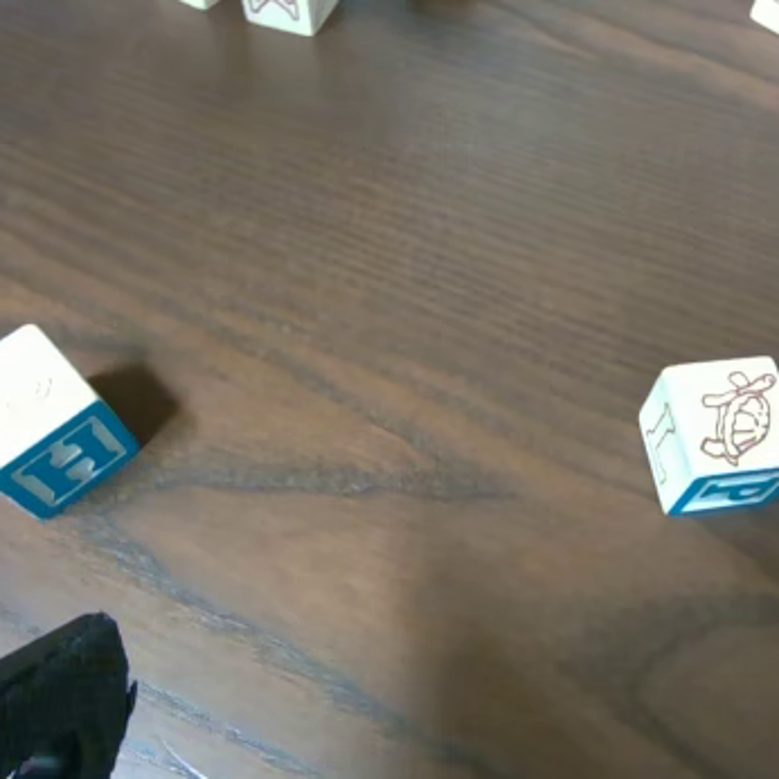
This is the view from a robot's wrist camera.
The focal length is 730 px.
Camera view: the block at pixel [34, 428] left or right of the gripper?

Left

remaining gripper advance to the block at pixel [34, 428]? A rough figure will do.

8 cm

